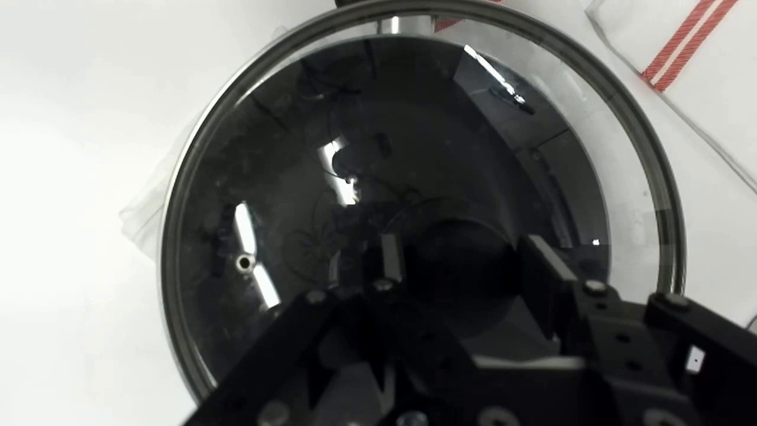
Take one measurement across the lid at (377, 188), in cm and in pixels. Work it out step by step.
Physical size ≈ 24.1 cm
Edges: (164, 215), (663, 152)
Size in pixels = √((663 - 164)² + (215 - 152)²) = 503 px
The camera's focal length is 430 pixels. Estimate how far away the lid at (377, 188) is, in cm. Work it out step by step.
Distance from the camera = focal length × physical size / size in pixels = 430 × 24.1 / 503 = 20.6 cm
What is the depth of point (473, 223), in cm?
16.3
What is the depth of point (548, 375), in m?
0.09
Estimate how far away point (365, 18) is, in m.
0.21
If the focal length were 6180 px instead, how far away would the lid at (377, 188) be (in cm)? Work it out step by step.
Distance from the camera = focal length × physical size / size in pixels = 6180 × 24.1 / 503 = 296.1 cm
